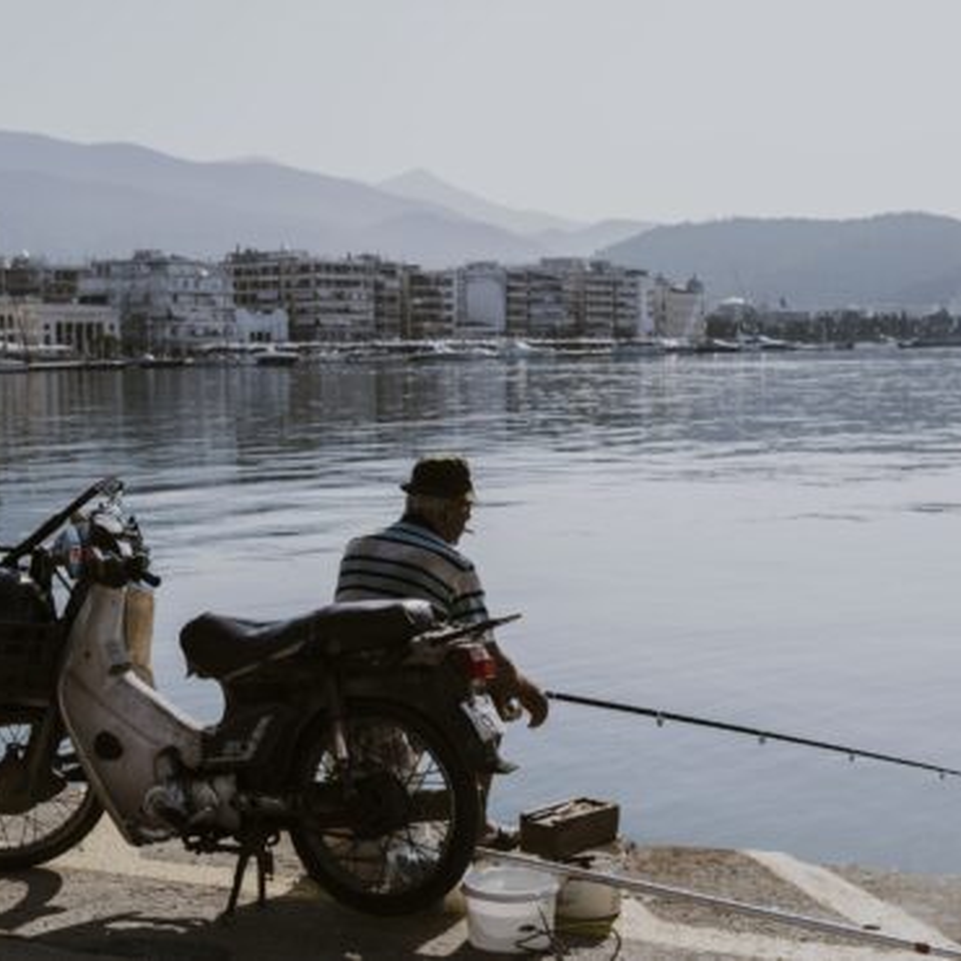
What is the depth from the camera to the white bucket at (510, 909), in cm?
593.8
